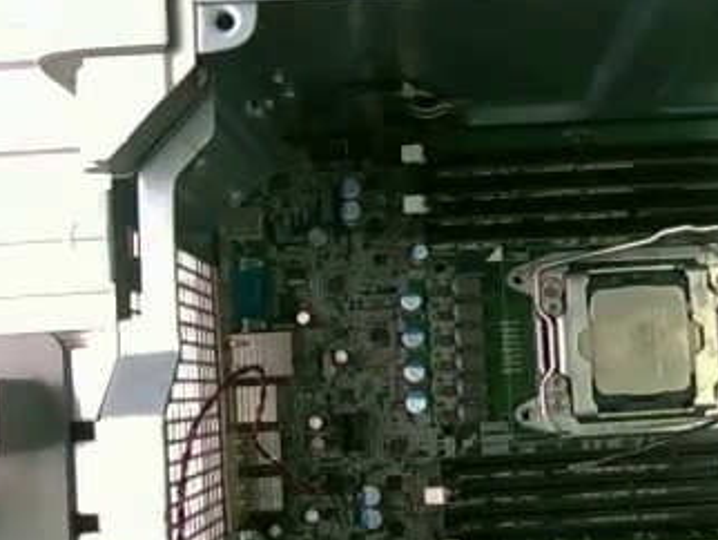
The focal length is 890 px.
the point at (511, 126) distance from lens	37 cm
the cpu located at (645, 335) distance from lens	34 cm
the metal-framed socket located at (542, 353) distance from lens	35 cm
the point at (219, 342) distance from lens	33 cm
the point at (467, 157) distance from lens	37 cm
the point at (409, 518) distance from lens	35 cm
